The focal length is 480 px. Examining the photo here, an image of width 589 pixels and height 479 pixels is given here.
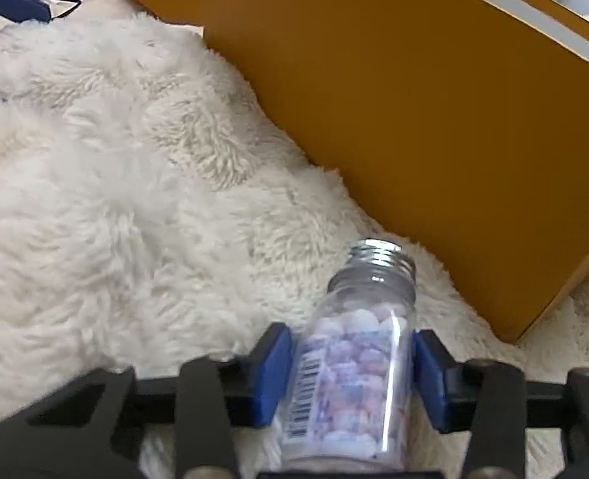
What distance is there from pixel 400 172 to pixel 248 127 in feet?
0.25

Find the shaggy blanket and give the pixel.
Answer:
(34, 217)

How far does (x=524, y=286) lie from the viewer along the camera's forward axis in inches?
6.02

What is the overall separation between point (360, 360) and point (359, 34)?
13.1 centimetres

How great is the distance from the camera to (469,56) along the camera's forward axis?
144mm

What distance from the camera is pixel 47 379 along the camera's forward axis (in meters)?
0.09

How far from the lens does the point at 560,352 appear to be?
0.552ft

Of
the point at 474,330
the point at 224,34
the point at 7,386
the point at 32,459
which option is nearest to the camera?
the point at 32,459

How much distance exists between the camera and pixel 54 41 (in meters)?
0.19

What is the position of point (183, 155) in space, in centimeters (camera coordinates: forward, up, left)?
(18.6, 3.2, 4.4)

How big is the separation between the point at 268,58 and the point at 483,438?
0.683 feet

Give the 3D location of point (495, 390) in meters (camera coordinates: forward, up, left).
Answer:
(0.078, -0.027, -0.035)

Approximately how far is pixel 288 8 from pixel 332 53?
0.04 meters

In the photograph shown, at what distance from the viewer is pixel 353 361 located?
10.5 cm

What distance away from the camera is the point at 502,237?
0.506 feet

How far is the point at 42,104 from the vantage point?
0.17 metres

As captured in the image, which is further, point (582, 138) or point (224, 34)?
point (224, 34)

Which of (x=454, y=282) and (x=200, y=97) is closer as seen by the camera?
(x=454, y=282)
